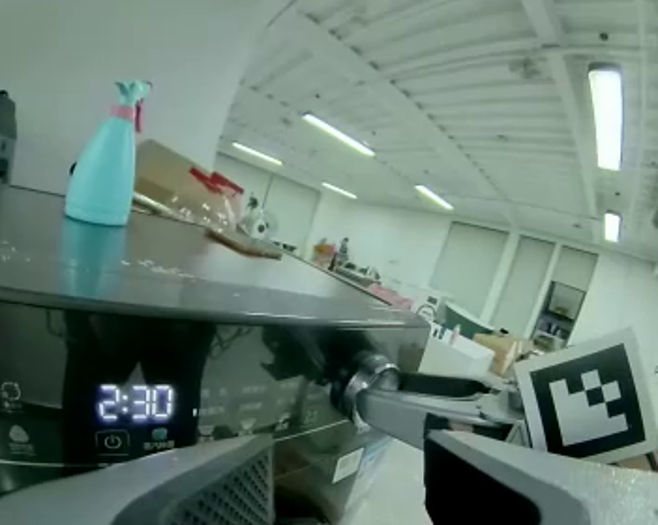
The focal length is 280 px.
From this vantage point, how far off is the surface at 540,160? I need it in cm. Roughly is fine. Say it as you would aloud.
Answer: two hundred seventy-six centimetres
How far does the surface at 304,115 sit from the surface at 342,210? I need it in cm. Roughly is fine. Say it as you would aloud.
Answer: two hundred seventy-three centimetres
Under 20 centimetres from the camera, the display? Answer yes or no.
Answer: yes
